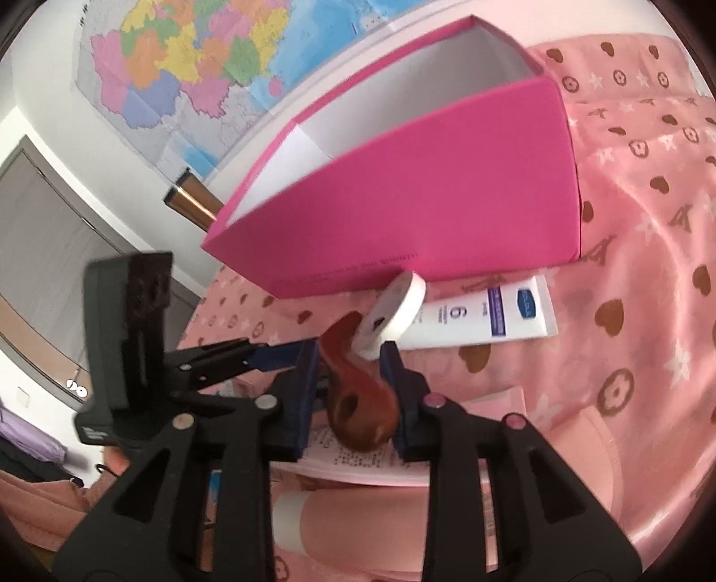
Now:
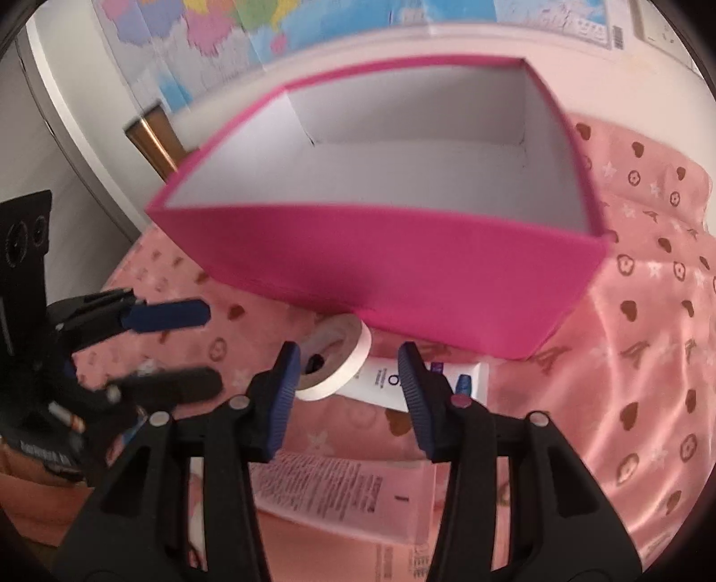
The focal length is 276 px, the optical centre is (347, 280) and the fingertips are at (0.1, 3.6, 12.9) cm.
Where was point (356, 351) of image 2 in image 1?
[410, 293]
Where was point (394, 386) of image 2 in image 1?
[457, 318]
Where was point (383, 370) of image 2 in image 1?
[444, 308]
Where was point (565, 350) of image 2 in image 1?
[612, 238]
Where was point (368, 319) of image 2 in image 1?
[419, 272]
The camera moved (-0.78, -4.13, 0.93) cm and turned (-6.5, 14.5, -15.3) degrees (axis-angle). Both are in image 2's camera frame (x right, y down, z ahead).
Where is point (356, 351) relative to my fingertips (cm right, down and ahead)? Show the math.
In image 1: (410, 293)
Lens distortion: small
Corrected for the turn = (410, 293) rotated by (6.5, -14.5, 15.3) degrees = (338, 269)
Disparity in y = 269 - 351 = -82 px
Pixels from centre = 269 - 280 = -11 px
Depth = (focal length × move down - pixels from centre × move ahead) / disparity = (276 × (-4.13) - (-11) × 0.93) / (-82) = (-1139.88 - (-10.23)) / (-82) = -1129.65 / (-82) = 13.8 cm
Right of the camera = (x - centre x) × depth / focal length = (356 - 347) × 13.8 / 276 = 0.5 cm
Down from the camera = (y - centre y) × depth / focal length = (351 - 280) × 13.8 / 276 = 3.6 cm
Offset = (right, down, depth) - fingertips = (0.5, 3.6, 13.8) - (0.1, 3.6, 12.9) = (0.4, 0.0, 0.9) cm
Would the fingertips close on that exact spot? maybe
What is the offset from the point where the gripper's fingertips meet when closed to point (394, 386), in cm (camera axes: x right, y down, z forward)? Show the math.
In image 1: (457, 318)
Lens distortion: small
Corrected for the turn = (457, 318) rotated by (6.5, -14.5, 15.3) degrees = (373, 302)
Disparity in y = 302 - 386 = -84 px
Pixels from centre = 302 - 280 = 22 px
Depth = (focal length × move down - pixels from centre × move ahead) / disparity = (276 × (-4.13) - 22 × 0.93) / (-84) = (-1139.88 - 20.46) / (-84) = -1160.34 / (-84) = 13.8 cm
Right of the camera ≈ 2.5 cm
Down from the camera ≈ 5.6 cm
Offset = (right, down, depth) - fingertips = (2.5, 5.6, 13.8) - (0.1, 3.6, 12.9) = (2.4, 2.0, 0.9) cm
Would the fingertips close on that exact spot? no
